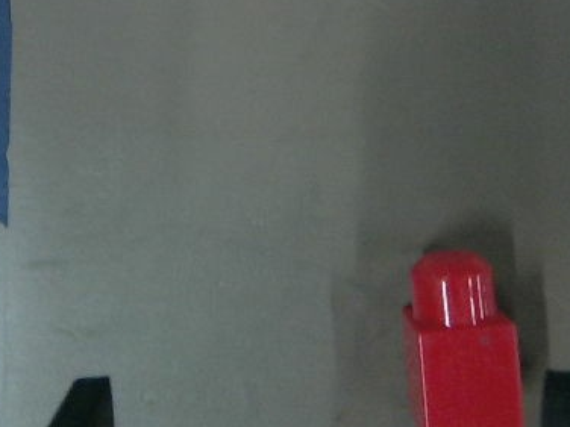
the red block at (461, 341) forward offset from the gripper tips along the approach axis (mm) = 56
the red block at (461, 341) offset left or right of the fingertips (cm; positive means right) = 4.6
